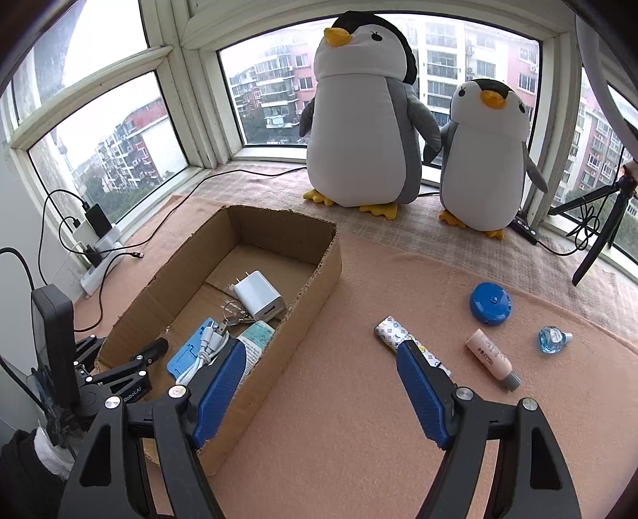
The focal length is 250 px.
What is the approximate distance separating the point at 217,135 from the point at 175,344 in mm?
514

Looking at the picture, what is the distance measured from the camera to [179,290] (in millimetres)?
262

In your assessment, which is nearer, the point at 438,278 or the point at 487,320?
the point at 487,320

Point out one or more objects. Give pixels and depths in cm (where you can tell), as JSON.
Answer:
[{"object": "slim patterned stick", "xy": [393, 333], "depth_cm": 21.3}, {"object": "pale pink tube", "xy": [493, 359], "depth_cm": 17.2}, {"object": "small clear blue bottle", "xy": [552, 339]}, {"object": "peach-coloured cloth", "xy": [339, 419], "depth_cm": 18.1}, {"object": "round blue disc-shaped case", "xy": [489, 304], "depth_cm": 21.1}]

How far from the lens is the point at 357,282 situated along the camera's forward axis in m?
0.27

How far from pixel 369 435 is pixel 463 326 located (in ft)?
0.46

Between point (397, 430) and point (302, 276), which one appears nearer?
point (397, 430)

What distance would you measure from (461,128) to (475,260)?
0.548ft

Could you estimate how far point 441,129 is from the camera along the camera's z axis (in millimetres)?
262

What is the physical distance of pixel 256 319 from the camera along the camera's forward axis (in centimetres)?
22.6

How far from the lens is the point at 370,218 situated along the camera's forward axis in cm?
34.1

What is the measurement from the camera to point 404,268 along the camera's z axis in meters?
0.27

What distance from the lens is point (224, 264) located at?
1.003ft

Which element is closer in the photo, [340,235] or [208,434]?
[208,434]

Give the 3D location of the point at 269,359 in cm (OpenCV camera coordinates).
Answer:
(-3.7, 5.9, 17.0)

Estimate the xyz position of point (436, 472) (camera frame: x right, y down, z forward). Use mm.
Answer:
(93, 157, 135)

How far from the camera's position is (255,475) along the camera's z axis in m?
0.15

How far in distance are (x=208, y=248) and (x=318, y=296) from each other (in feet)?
0.54
